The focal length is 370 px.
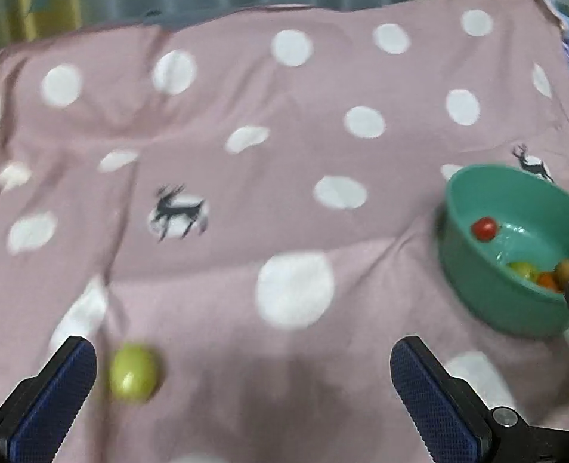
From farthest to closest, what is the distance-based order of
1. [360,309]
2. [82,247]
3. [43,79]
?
[43,79] > [82,247] > [360,309]

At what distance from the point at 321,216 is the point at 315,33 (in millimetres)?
369

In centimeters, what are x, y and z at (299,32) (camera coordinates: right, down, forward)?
(3.3, -34.3, 57.0)

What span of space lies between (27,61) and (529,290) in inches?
28.06

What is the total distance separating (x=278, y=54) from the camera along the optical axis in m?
0.564

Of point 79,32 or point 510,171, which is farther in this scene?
point 79,32

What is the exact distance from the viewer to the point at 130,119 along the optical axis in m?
0.526

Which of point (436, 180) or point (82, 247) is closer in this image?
point (82, 247)

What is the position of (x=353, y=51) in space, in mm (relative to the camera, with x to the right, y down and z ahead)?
(130, -320, 594)

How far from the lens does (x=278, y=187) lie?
0.452 m

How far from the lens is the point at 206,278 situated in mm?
302

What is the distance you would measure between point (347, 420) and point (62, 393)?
203mm

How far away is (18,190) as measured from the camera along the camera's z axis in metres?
0.425

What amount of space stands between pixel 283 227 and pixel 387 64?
405 millimetres

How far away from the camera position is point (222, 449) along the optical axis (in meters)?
0.209

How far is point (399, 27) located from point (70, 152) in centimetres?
62.8

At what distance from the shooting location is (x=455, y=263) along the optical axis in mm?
303

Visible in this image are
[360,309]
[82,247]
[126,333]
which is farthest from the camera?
[82,247]

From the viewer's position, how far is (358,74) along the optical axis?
593mm

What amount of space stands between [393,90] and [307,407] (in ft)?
1.785

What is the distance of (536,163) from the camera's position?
54.5 cm

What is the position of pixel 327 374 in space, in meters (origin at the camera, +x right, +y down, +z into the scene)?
(0.033, 0.106, 0.258)
